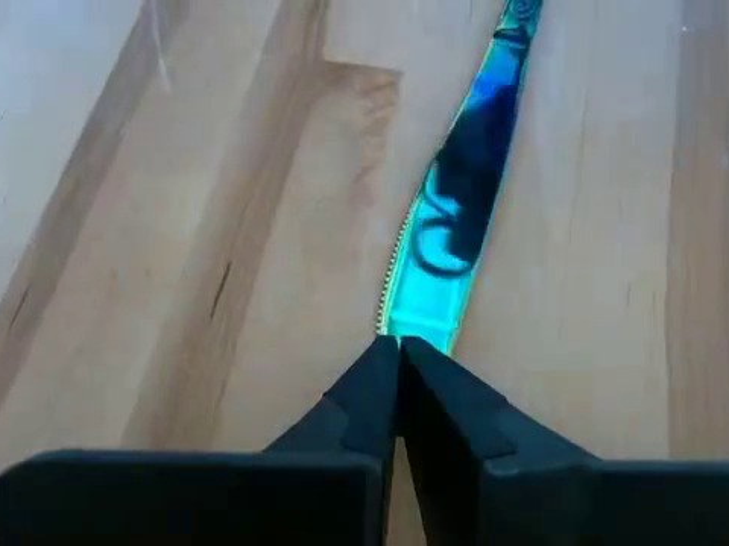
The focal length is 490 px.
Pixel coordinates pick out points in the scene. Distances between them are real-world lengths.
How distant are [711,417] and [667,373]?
1.2 centimetres

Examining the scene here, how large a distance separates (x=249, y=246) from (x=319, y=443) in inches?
2.37

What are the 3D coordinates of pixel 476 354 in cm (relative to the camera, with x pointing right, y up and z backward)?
(2.4, -1.7, -10.5)

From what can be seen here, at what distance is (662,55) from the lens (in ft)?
0.404

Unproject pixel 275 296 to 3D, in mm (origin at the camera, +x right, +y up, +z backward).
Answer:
(-19, -5, -107)

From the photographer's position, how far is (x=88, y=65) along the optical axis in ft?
0.414

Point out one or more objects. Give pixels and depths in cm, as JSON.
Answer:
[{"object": "iridescent teal knife", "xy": [460, 228], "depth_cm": 11.2}]

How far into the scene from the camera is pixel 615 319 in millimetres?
103

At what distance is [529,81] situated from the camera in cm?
12.2

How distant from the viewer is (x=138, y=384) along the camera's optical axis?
10.4cm

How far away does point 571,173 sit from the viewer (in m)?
0.113

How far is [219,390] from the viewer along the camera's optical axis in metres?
0.101

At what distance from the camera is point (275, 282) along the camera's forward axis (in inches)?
4.24

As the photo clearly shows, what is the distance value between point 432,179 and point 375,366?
0.049 m

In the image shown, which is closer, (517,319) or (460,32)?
(517,319)

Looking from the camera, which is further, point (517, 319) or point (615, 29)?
point (615, 29)

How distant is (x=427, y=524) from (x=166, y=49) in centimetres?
12.6

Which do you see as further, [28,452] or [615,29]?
[615,29]
